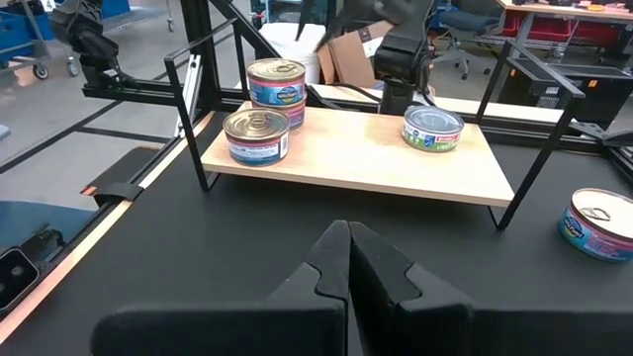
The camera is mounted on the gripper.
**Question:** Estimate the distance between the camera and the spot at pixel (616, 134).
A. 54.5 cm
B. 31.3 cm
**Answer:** A. 54.5 cm

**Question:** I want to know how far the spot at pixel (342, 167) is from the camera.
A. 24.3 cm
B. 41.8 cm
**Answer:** B. 41.8 cm

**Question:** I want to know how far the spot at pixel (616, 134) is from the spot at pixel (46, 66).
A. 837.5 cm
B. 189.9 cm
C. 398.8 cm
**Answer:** C. 398.8 cm

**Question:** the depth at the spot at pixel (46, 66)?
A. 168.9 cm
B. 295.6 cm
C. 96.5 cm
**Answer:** B. 295.6 cm

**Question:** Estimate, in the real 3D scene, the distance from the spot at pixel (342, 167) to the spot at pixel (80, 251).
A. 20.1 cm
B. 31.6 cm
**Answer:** B. 31.6 cm

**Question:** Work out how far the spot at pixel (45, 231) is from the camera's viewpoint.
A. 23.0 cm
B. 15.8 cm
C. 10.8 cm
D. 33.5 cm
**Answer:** D. 33.5 cm

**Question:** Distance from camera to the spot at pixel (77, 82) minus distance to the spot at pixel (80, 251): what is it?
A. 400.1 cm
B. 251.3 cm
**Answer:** B. 251.3 cm

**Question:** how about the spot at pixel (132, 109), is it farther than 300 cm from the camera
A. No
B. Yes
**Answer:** A. No

